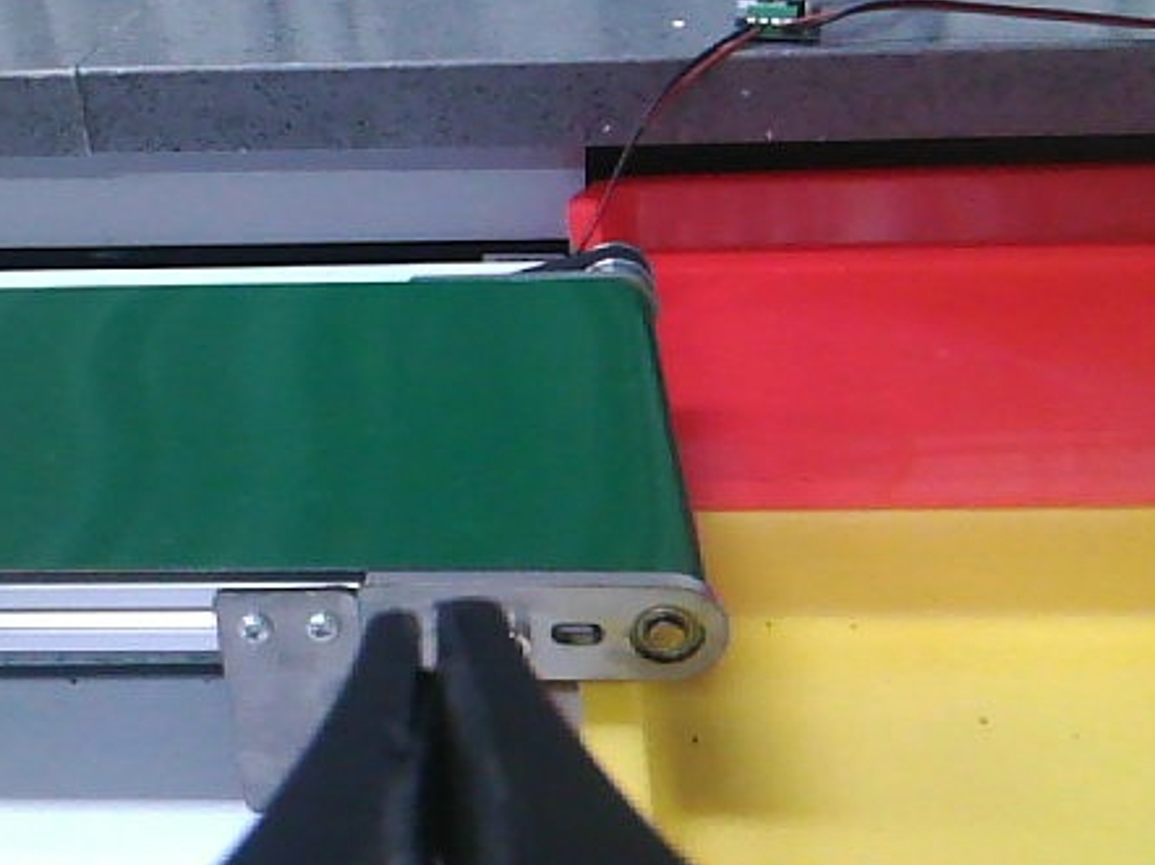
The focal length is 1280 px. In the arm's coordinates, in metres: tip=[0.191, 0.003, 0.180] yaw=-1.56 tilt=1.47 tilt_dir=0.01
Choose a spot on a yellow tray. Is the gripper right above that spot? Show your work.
Yellow tray: pixel (957, 753)
Going straight down, the gripper lands: below the picture
Gap right in the picture ≈ 0.119 m
Gap up in the picture ≈ 0.157 m
Picture right, in the arm's axes = (cos(yaw), sin(yaw)) = (cos(-1.56), sin(-1.56)) = (0.011, -1.000)
Picture up, in the arm's axes = (-sin(yaw), cos(yaw)) = (1.000, 0.011)
Move = gap right · picture right + gap up · picture up = 0.119 · (0.011, -1.000) + 0.157 · (1.000, 0.011) = (0.158, -0.117) m
New position = tip + move = (0.191, 0.003) + (0.158, -0.117) = (0.349, -0.114) m
Length of the move = √(0.158² + (-0.117)²) = 0.197 m
Lined up (within 0.02 m)? 0.197 ≥ 0.02, so no
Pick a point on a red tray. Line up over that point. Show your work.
Red tray: pixel (957, 375)
Going straight down, the gripper lands: below the picture
Gap right in the picture ≈ 0.185 m
Gap up in the picture ≈ 0.338 m
Picture right, in the arm's axes = (cos(yaw), sin(yaw)) = (cos(-1.56), sin(-1.56)) = (0.011, -1.000)
Picture up, in the arm's axes = (-sin(yaw), cos(yaw)) = (1.000, 0.011)
Move = gap right · picture right + gap up · picture up = 0.185 · (0.011, -1.000) + 0.338 · (1.000, 0.011) = (0.340, -0.181) m
New position = tip + move = (0.191, 0.003) + (0.340, -0.181) = (0.531, -0.178) m
Length of the move = √(0.340² + (-0.181)²) = 0.385 m
Lined up before moving (within 0.02 m)? 0.385 ≥ 0.02, so no
